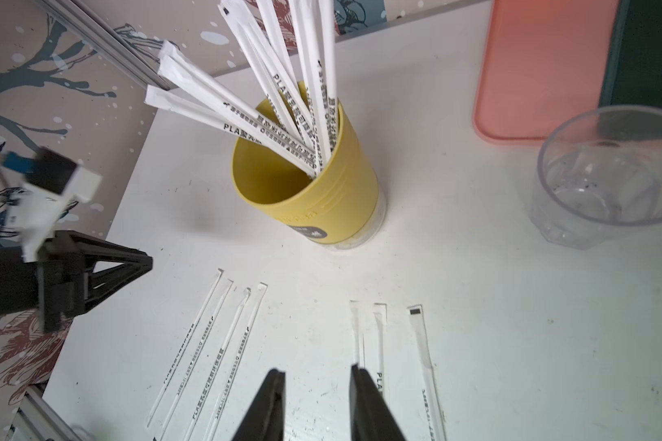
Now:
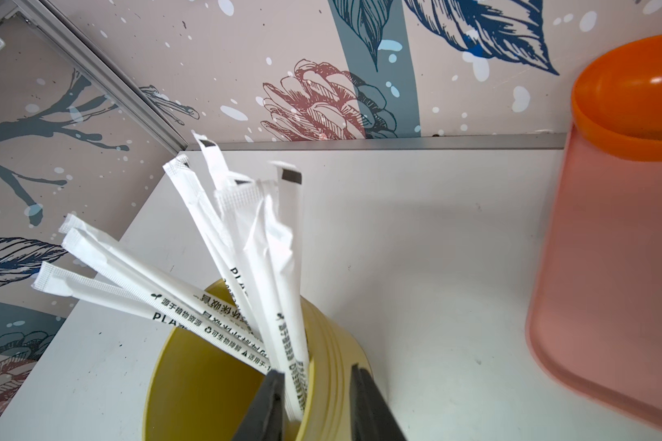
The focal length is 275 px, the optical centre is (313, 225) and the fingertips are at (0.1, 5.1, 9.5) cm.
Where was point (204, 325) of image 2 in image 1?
[259, 127]
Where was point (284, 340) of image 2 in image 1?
[321, 86]
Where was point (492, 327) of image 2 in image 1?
[450, 130]
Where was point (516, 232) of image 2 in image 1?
[464, 65]
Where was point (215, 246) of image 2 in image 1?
[262, 58]
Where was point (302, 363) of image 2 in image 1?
[334, 101]
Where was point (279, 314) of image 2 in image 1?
[318, 62]
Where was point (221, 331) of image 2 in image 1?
[271, 132]
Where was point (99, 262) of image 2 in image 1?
[186, 80]
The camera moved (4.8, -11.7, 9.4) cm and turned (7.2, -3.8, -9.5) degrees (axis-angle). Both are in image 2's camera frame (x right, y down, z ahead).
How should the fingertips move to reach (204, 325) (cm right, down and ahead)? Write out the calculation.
Same point in image 1: (259, 127)
Lens distortion: small, but non-square pixels can throw off triangulation
Estimated depth ~ 17.3 cm
Right of the camera ~ -6.9 cm
Down from the camera ~ 5.9 cm
Offset = (right, down, depth) - fingertips = (-6.9, 5.9, 17.3) - (0.1, 5.1, 9.5) = (-7.0, 0.8, 7.8) cm
Is that point where the fingertips would close? no
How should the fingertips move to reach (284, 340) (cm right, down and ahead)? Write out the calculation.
Same point in image 1: (321, 86)
Lens distortion: small, but non-square pixels can throw off triangulation
Estimated depth ~ 11.9 cm
Right of the camera ~ -1.3 cm
Down from the camera ~ 4.7 cm
Offset = (right, down, depth) - fingertips = (-1.3, 4.7, 11.9) - (0.1, 5.1, 9.5) = (-1.4, -0.4, 2.4) cm
Is that point where the fingertips would close? no
